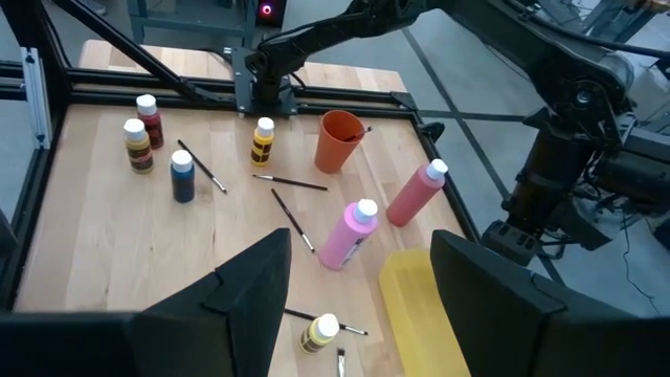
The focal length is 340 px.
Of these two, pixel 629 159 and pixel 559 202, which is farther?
pixel 559 202

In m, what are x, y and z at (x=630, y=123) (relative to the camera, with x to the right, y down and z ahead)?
(0.287, -0.061, 0.325)

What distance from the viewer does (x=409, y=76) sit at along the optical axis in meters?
2.600

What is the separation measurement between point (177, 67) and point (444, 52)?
2763mm

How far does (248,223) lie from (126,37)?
14.13 inches

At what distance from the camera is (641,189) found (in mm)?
325

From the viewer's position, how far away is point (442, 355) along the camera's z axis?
53.3cm

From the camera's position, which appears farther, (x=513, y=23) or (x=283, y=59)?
(x=283, y=59)

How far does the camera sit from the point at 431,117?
7.776 feet

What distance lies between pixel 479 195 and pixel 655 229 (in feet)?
4.453

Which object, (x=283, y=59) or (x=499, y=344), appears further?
(x=283, y=59)

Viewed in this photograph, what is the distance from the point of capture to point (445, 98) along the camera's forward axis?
8.391 ft

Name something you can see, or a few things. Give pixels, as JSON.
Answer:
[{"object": "orange cup", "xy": [337, 140]}]

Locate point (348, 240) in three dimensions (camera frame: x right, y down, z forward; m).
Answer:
(0.020, 0.077, 0.483)

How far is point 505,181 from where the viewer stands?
2.192 m

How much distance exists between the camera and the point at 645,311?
73.15 inches

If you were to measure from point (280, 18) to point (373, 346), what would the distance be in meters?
2.335

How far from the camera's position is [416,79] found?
2605mm
